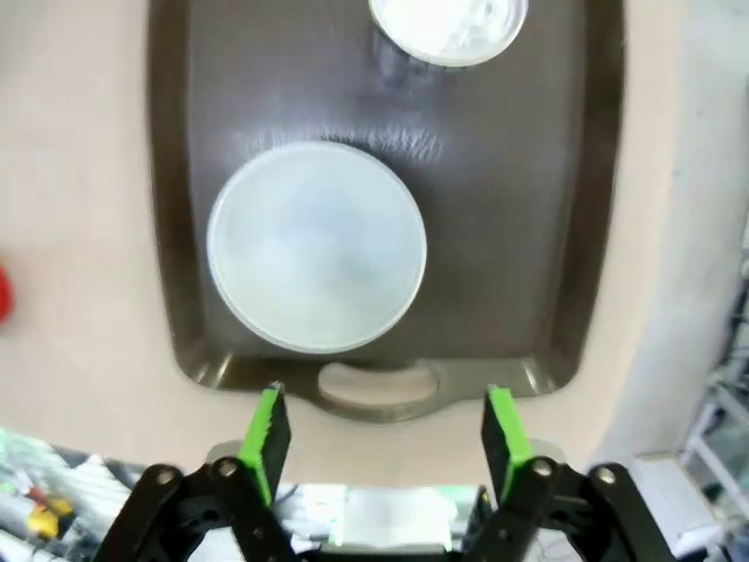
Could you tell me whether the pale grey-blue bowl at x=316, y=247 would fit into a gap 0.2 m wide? yep
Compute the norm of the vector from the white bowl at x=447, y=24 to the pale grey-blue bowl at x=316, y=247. 0.161 m
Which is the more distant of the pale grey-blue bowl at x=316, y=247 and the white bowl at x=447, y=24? the pale grey-blue bowl
